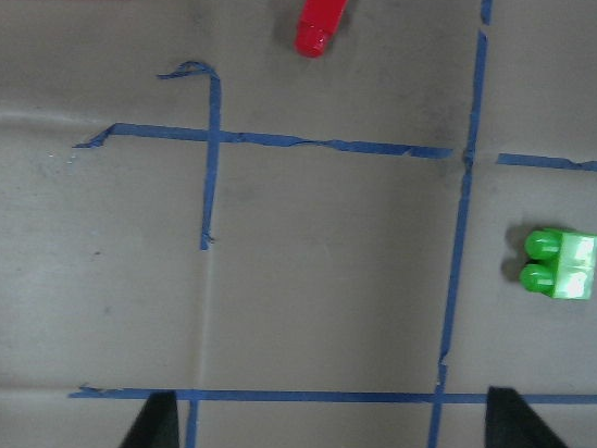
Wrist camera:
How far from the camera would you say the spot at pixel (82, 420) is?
About 46.4 centimeters
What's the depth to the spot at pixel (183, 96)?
About 43.5 centimeters
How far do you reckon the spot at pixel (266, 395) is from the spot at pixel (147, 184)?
About 22.7 centimeters
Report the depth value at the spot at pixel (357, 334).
About 48.7 centimeters
